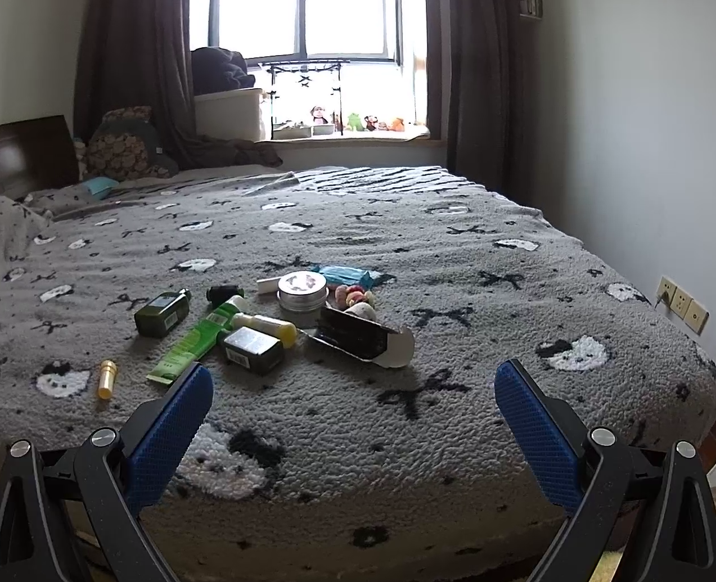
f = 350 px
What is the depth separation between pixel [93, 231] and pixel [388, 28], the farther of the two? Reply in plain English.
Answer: Something like 125.7 cm.
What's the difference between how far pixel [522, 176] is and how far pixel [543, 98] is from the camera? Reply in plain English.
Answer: Around 28.7 cm deeper.
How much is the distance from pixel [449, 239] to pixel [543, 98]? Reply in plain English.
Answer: Estimated: 148.4 cm.
